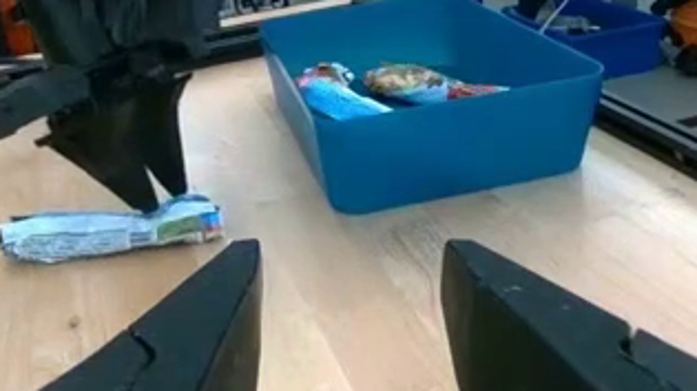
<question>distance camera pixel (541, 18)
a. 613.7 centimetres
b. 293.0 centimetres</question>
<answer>b.</answer>
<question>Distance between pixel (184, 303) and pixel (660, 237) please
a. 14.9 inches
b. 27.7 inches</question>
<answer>a.</answer>
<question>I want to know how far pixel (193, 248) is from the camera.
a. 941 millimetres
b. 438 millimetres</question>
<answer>b.</answer>
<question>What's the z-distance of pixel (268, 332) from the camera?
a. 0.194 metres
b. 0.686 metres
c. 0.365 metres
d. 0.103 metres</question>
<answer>c.</answer>
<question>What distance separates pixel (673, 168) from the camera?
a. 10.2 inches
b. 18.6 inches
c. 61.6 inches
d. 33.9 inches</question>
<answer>b.</answer>
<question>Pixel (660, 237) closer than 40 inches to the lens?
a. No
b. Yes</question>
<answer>b.</answer>
